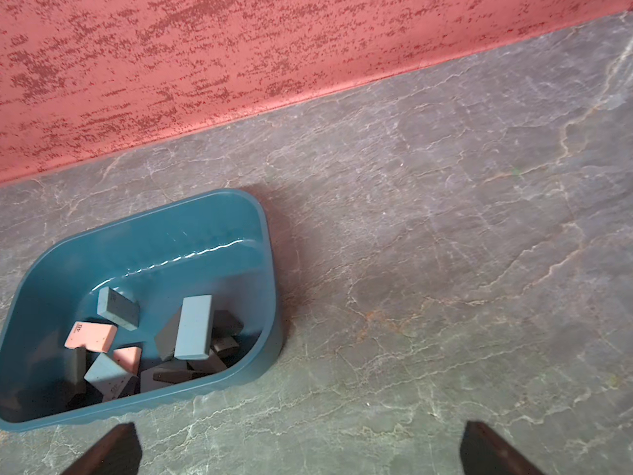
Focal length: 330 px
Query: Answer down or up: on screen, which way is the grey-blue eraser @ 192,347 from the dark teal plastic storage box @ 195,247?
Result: down
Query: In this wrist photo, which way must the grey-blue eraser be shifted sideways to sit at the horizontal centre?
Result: right
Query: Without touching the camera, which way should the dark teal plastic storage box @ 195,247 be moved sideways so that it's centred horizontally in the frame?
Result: right
